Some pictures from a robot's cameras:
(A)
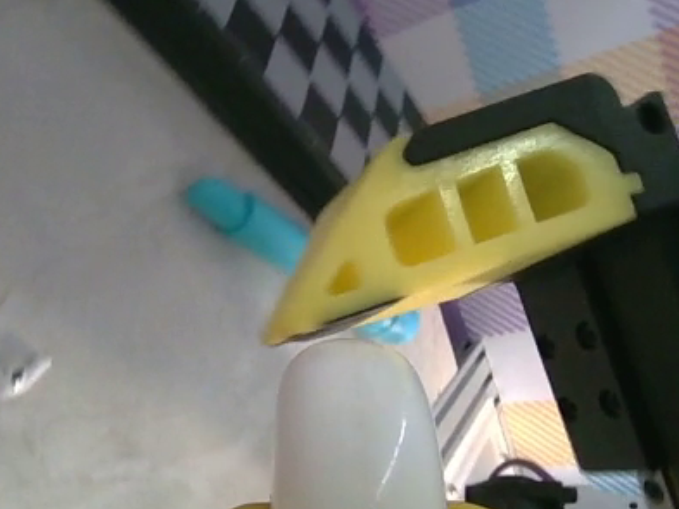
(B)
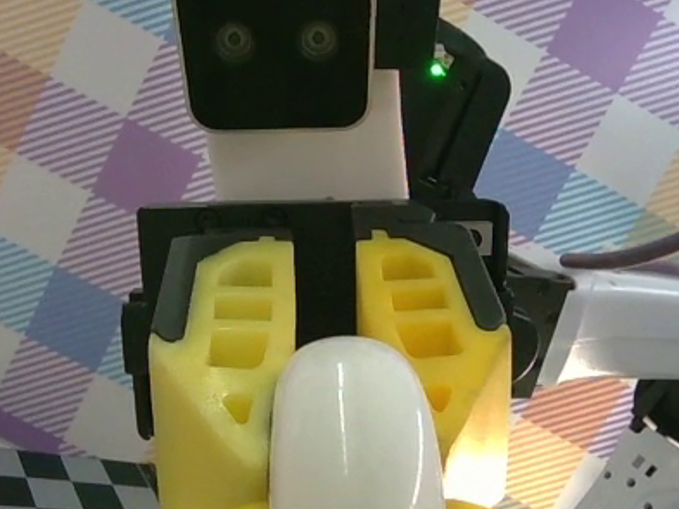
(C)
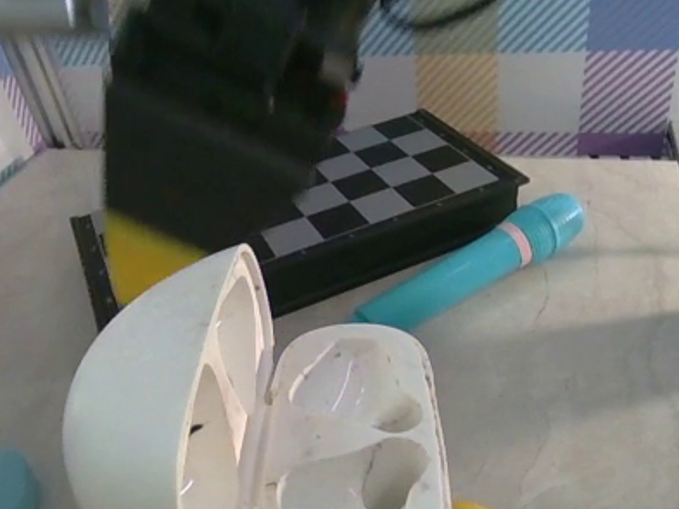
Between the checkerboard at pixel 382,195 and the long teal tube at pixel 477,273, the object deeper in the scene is the checkerboard.
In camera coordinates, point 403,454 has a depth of 73 millimetres.
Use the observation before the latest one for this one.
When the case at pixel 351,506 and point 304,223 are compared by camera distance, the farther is point 304,223.
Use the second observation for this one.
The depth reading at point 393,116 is 167 millimetres.
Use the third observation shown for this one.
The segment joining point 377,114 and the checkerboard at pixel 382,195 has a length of 242 millimetres.
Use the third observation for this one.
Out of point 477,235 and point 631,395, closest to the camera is point 631,395.
